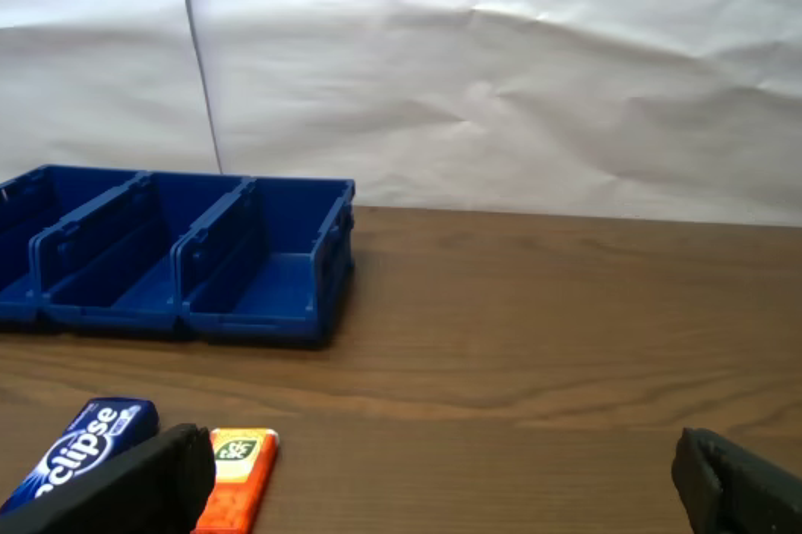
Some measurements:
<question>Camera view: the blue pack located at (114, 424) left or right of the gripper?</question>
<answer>Left</answer>
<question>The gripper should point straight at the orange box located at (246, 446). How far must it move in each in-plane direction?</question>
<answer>11.7 cm left, 14.4 cm down</answer>
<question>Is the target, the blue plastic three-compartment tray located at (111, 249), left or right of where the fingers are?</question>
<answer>Left</answer>
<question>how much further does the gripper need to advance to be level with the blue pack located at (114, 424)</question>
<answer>13.0 cm</answer>
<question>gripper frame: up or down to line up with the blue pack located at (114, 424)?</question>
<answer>Down</answer>
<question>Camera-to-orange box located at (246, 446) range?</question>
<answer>28.2 cm</answer>
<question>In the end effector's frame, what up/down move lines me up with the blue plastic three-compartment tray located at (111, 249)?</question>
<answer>10.2 cm down</answer>
